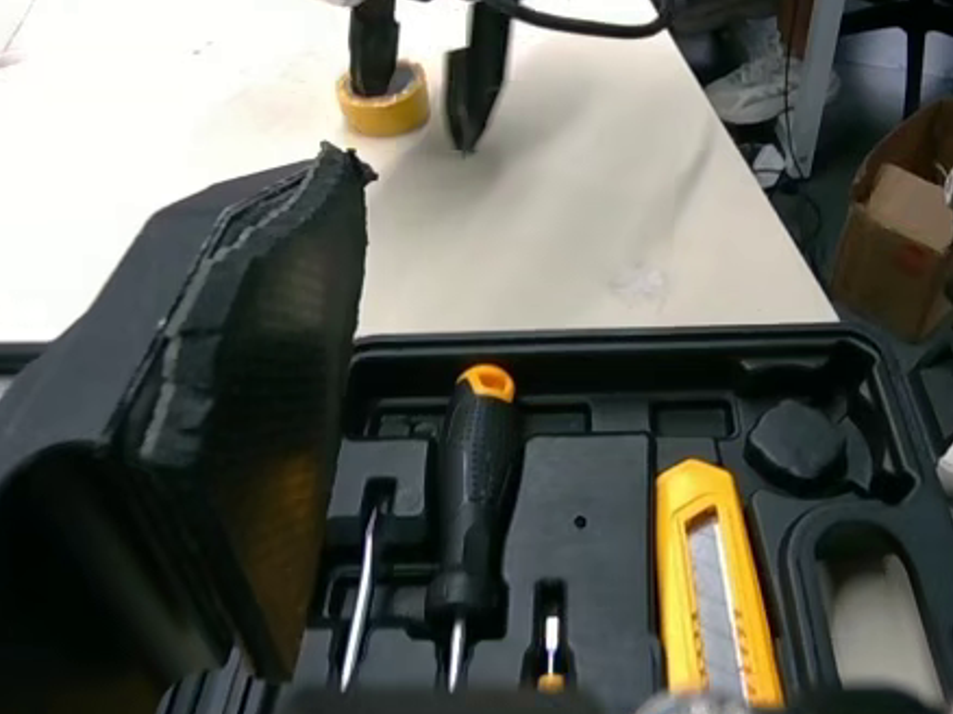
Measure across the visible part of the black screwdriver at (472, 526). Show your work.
True size ≈ 2.0 cm
Edge pixels: (441, 524), (506, 529)
Size in pixels = √((506 - 441)² + (529 - 524)²) = 65 px
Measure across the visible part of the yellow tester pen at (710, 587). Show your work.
True size ≈ 2.8 cm
Edge pixels: (659, 598), (755, 578)
Size in pixels = √((755 - 659)² + (598 - 578)²) = 98 px
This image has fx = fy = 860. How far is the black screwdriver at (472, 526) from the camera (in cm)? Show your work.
Depth = focal length · true size / size in pixels = 860 · 2.0 / 65 = 26.5 cm
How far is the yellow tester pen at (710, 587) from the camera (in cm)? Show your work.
Depth = focal length · true size / size in pixels = 860 · 2.8 / 98 = 24.6 cm
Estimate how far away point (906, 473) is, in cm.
26.0
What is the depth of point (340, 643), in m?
0.231
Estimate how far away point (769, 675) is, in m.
0.221
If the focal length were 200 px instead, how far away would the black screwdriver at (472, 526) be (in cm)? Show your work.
Depth = focal length · true size / size in pixels = 200 · 2.0 / 65 = 6.2 cm
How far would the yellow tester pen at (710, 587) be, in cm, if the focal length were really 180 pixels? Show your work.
Depth = focal length · true size / size in pixels = 180 · 2.8 / 98 = 5.1 cm
